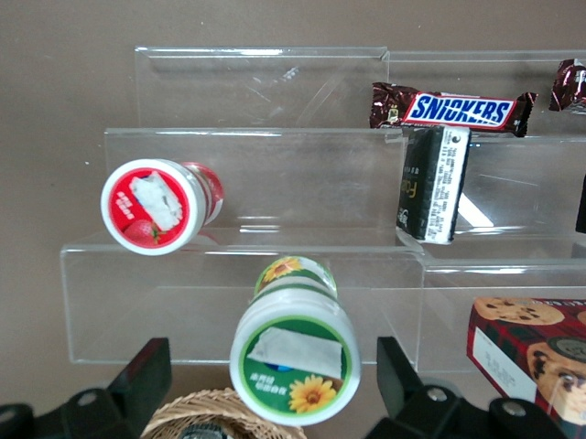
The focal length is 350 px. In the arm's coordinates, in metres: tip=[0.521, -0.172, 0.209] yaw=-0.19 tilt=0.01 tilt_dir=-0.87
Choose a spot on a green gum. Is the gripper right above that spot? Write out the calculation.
Green gum: pixel (295, 359)
Going straight down, the gripper lands at: (275, 341)
Error right in the picture ≈ 0.008 m
Error up in the picture ≈ -0.001 m
Picture right, in the arm's axes = (cos(yaw), sin(yaw)) = (cos(-0.19), sin(-0.19)) = (0.982, -0.189)
Picture up, in the arm's axes = (-sin(yaw), cos(yaw)) = (0.189, 0.982)
Move = error right × picture right + error up × picture up = 0.008 × (0.982, -0.189) + (-0.001) × (0.189, 0.982) = (0.008, -0.002) m
Goal = tip + move = (0.521, -0.172) + (0.008, -0.002) = (0.529, -0.174) m
Length of the move = √(0.008² + (-0.002)²) = 0.008 m
Lined up (within 0.02 m)? 0.008 < 0.02, so yes
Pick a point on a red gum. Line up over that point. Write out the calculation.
Red gum: pixel (156, 207)
Going straight down, the gripper lands at: (275, 341)
Error right in the picture ≈ -0.068 m
Error up in the picture ≈ 0.055 m
Picture right, in the arm's axes = (cos(yaw), sin(yaw)) = (cos(-0.19), sin(-0.19)) = (0.982, -0.189)
Picture up, in the arm's axes = (-sin(yaw), cos(yaw)) = (0.189, 0.982)
Move = error right × picture right + error up × picture up = -0.068 × (0.982, -0.189) + 0.055 × (0.189, 0.982) = (-0.056, 0.067) m
Goal = tip + move = (0.521, -0.172) + (-0.056, 0.067) = (0.465, -0.105) m
Length of the move = √((-0.056)² + 0.067²) = 0.087 m
Lined up already (within 0.02 m)? 0.087 ≥ 0.02, so no
